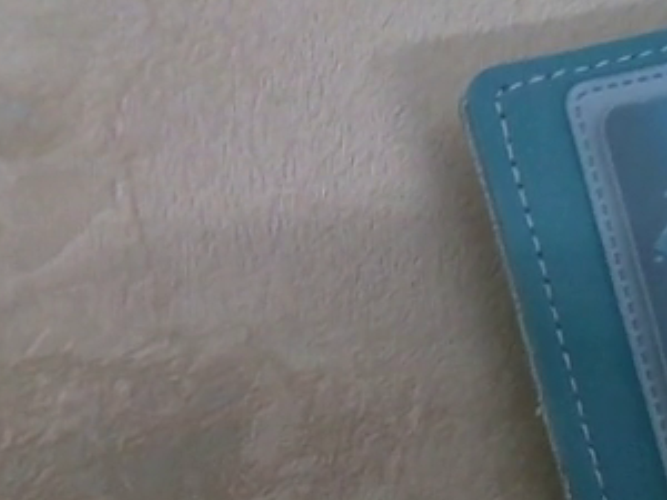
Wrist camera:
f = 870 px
The distance between the lens and the surface at 403,358 is 12.0 centimetres.
The distance between the lens and the card holder at 539,292 is 11.3 centimetres.
The distance between the lens and the surface at 641,167 is 11.5 centimetres.
The distance between the lens and the surface at 579,463 is 11.1 centimetres.
The distance between the lens and the surface at 321,405 is 11.8 centimetres.
